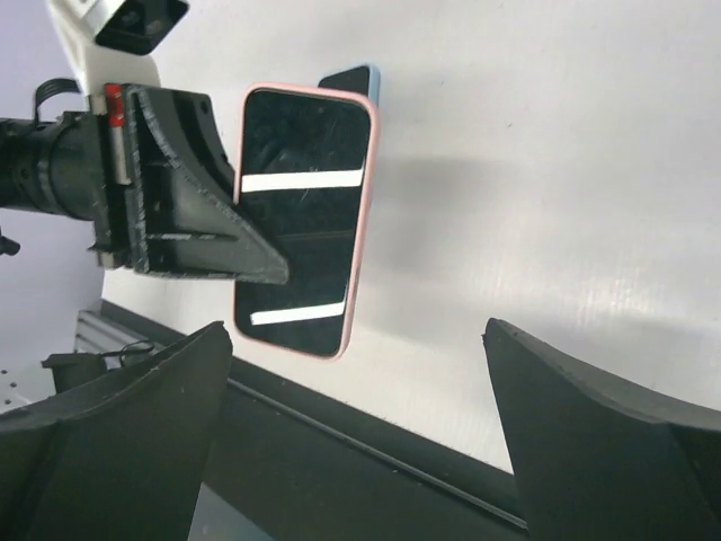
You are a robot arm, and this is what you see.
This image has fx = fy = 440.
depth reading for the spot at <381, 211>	16.0 in
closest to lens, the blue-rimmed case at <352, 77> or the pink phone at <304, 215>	the pink phone
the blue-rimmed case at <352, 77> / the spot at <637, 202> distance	10.8 in
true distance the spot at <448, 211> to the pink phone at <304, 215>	6.4 in
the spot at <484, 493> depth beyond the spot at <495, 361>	7.6 in
